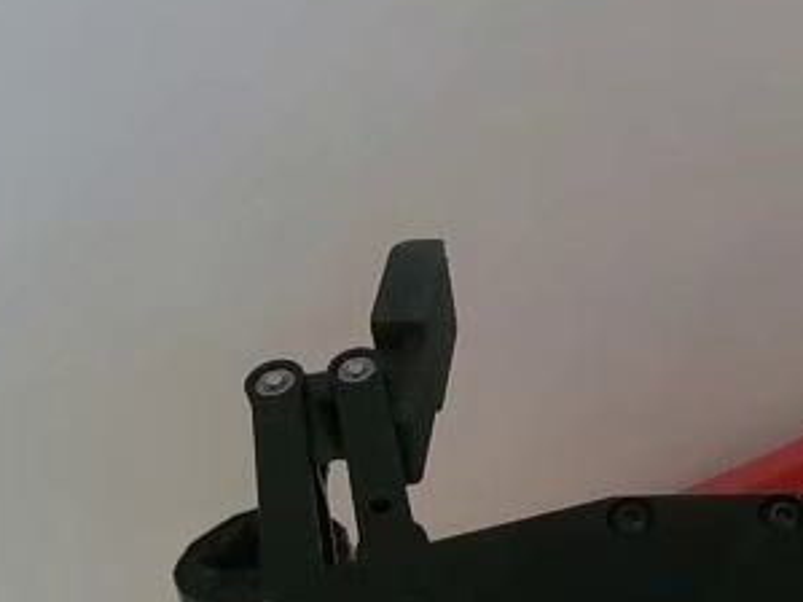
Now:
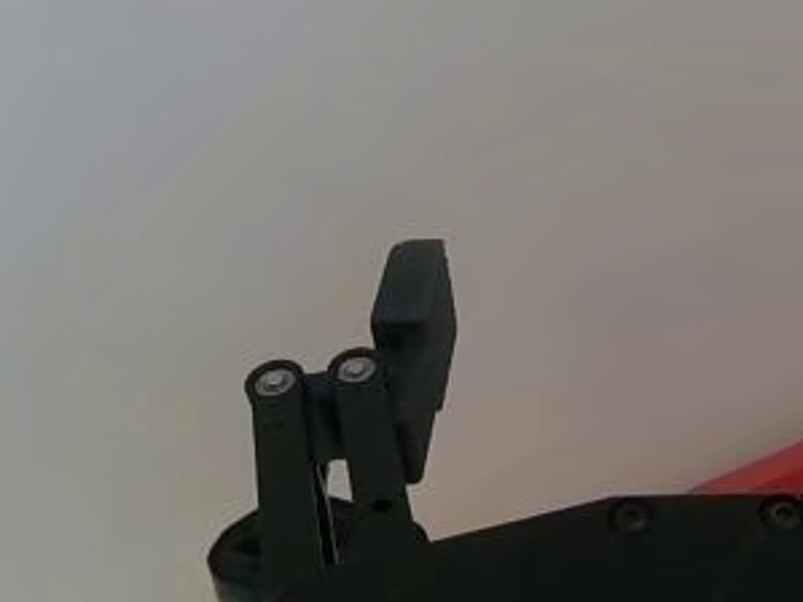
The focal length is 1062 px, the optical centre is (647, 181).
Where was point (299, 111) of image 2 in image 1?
[270, 113]
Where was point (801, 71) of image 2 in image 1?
[781, 73]
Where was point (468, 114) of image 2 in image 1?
[443, 116]
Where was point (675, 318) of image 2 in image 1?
[654, 323]
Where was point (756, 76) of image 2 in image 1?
[735, 78]
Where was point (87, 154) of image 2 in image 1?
[52, 157]
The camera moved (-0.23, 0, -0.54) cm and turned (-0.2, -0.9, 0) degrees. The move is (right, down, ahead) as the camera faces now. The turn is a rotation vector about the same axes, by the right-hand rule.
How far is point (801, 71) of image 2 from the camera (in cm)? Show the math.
In image 1: (781, 73)
Lens distortion: small
Without the rotation = (781, 73) rotated by (0.2, 0.9, 0) degrees = (798, 69)
Shift in x = 798 - 801 = -3 px, too small to triangulate
Depth ≈ 50.8 cm
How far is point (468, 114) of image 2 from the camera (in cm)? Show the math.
In image 1: (443, 116)
Lens distortion: small
Without the rotation = (443, 116) rotated by (0.2, 0.9, 0) degrees = (460, 112)
Shift in x = 460 - 468 = -8 px, too small to triangulate
Depth ≈ 44.1 cm
